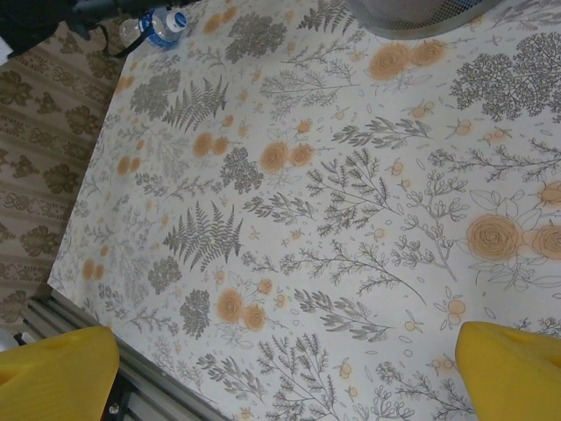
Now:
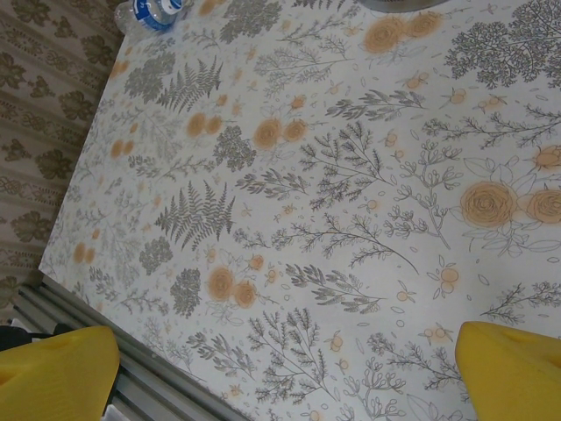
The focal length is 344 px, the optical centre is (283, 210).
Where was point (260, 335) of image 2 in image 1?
[270, 359]
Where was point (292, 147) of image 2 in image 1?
[299, 172]
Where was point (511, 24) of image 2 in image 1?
[515, 57]
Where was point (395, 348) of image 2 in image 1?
[403, 377]
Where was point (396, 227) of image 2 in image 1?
[403, 257]
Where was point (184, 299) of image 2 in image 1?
[194, 320]
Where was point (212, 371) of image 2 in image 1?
[223, 393]
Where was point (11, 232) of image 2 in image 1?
[20, 247]
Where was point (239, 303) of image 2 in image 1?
[249, 326]
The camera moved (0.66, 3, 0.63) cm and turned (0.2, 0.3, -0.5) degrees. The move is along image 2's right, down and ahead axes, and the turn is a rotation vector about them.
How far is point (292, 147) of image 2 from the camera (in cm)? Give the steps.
In image 1: (299, 172)
Lens distortion: small
Corrected for the turn = (299, 172) rotated by (-0.2, -0.3, 0.5) degrees = (298, 173)
Shift in y = 173 - 147 = 26 px
Pixels from centre = 173 - 210 = -37 px
Depth = (focal length * move down - pixels from centre * move ahead) / shift = (344 * 3 - (-37) * 0.63) / 26 = (1032 - (-23.31)) / 26 = 1055.31 / 26 = 40.6 cm
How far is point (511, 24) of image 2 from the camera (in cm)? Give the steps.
In image 1: (515, 57)
Lens distortion: small
Corrected for the turn = (515, 57) rotated by (-0.2, -0.3, 0.5) degrees = (513, 61)
Shift in y = 61 - 24 = 37 px
Pixels from centre = 61 - 210 = -149 px
Depth = (focal length * move down - pixels from centre * move ahead) / shift = (344 * 3 - (-149) * 0.63) / 37 = (1032 - (-93.87)) / 37 = 1125.87 / 37 = 30.4 cm
